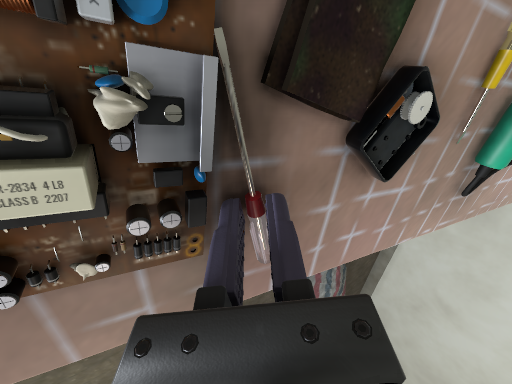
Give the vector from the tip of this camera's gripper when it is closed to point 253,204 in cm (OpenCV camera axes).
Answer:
(-0.1, -0.2, -0.5)

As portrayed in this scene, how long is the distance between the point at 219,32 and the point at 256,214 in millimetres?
85

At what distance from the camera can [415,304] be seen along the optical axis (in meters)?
2.009

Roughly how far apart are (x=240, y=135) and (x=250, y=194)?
3.5 centimetres

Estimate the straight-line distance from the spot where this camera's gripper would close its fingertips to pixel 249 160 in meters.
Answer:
0.027

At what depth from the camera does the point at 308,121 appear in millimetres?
127

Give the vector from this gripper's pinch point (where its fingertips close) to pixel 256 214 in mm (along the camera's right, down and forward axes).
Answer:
(1, 4, -1)

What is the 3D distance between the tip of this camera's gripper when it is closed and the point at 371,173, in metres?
0.096

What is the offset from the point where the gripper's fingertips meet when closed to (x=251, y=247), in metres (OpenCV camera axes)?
(-0.002, 0.030, 0.028)

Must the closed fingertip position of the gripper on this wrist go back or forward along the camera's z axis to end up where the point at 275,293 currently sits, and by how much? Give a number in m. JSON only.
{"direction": "back", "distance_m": 0.047}

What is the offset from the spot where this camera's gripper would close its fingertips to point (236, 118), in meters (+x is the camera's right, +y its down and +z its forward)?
(-0.008, -0.041, -0.031)

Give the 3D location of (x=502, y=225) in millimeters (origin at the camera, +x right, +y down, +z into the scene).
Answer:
(1534, 208, 1419)

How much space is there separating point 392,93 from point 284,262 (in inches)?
4.63

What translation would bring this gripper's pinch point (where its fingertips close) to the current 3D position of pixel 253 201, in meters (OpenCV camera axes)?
(-0.001, -0.003, -0.006)

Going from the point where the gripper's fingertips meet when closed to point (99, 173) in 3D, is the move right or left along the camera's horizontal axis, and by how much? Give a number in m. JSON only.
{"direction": "left", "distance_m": 0.063}

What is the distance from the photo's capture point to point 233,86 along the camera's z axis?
92 mm

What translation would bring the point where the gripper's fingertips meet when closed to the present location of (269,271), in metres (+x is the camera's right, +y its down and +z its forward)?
(0.012, 0.055, 0.053)

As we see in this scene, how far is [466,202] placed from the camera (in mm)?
326

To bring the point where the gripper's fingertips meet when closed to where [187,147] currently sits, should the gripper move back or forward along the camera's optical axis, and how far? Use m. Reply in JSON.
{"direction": "back", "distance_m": 0.034}

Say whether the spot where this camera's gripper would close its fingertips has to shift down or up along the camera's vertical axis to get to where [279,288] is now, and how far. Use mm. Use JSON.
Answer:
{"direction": "down", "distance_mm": 26}
